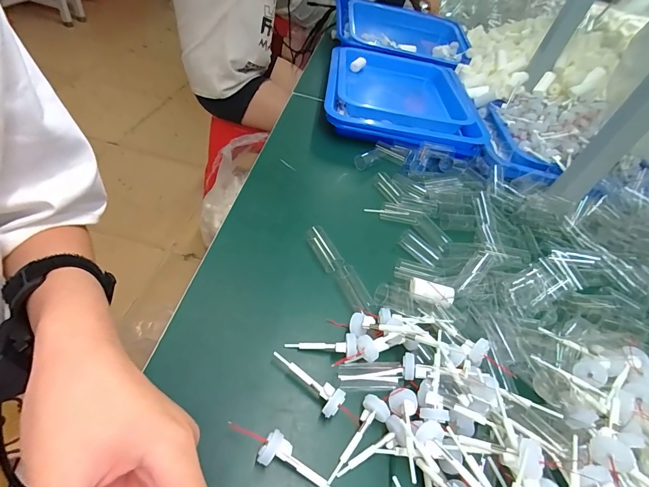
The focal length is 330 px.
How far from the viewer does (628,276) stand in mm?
401

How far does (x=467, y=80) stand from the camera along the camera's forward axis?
68.2 cm

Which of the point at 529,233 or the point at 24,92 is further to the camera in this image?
the point at 529,233

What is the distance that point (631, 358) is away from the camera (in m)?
0.27

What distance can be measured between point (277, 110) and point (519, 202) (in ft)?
2.80

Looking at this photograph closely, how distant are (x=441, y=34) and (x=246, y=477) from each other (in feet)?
3.29

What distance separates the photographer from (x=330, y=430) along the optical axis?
0.797ft

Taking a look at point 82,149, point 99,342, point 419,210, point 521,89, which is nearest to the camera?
point 99,342

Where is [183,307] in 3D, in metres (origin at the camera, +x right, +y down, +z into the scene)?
(-0.119, 0.054, 0.284)

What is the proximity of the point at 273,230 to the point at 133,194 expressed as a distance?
4.332ft

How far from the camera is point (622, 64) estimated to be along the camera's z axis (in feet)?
1.69

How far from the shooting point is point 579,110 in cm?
55.7

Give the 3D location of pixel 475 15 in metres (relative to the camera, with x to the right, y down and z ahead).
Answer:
(0.598, -0.905, 1.328)

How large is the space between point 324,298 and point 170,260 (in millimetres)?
1061

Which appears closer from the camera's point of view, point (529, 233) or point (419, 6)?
point (529, 233)

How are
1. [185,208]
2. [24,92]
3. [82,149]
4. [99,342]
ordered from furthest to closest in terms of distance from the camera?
[185,208] → [82,149] → [24,92] → [99,342]

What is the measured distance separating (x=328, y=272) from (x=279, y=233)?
73 millimetres

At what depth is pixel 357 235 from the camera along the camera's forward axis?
1.289ft

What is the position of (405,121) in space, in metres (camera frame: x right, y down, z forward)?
(0.125, -0.188, 0.514)

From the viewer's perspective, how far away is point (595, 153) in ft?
1.50

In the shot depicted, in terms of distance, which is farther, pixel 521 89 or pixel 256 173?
pixel 521 89

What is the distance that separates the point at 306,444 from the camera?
9.27 inches

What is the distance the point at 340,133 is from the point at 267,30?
609 mm
